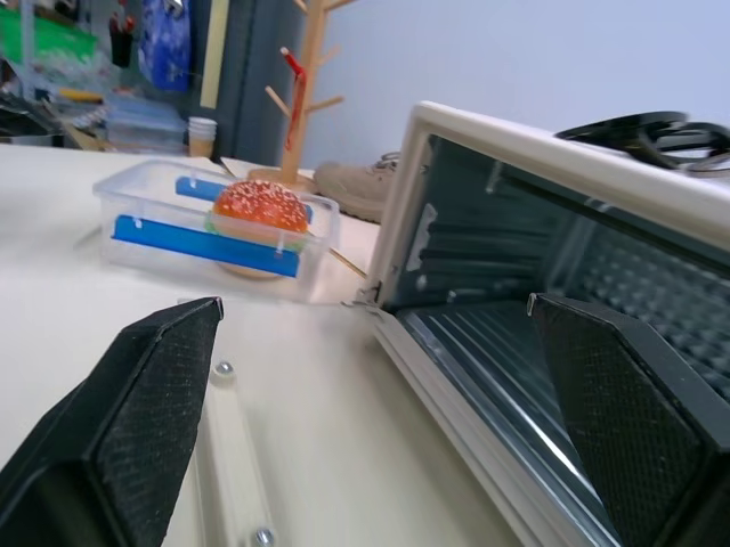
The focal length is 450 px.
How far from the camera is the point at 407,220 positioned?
334mm

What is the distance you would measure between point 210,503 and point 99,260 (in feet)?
0.941

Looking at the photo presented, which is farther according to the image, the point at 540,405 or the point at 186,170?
the point at 186,170

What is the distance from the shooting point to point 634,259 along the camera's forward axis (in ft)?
1.261

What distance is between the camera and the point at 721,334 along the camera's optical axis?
1.048 ft

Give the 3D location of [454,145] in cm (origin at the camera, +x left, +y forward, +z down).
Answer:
(-6.7, 31.8, -8.9)

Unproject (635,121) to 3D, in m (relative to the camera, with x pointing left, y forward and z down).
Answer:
(-0.164, 0.264, -0.089)

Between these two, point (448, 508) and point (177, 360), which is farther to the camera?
point (448, 508)

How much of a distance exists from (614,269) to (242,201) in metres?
0.342

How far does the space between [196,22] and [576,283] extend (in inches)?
37.19

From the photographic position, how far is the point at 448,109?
0.285 meters

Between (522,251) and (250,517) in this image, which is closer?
(250,517)

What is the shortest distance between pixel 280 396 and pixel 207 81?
856mm

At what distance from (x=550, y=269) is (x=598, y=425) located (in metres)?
0.392

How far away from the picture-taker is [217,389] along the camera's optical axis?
0.887 ft

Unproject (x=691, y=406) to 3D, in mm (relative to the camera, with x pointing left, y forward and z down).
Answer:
(-44, 59, 18)

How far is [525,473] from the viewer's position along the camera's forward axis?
225 mm

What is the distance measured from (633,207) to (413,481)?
6.92 inches

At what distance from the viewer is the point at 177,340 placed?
0.260ft

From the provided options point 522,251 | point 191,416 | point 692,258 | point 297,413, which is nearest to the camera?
point 191,416

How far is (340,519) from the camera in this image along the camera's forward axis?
21.8 cm

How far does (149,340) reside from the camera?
72 millimetres

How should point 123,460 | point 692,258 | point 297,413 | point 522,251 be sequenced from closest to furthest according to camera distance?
point 123,460 < point 692,258 < point 297,413 < point 522,251
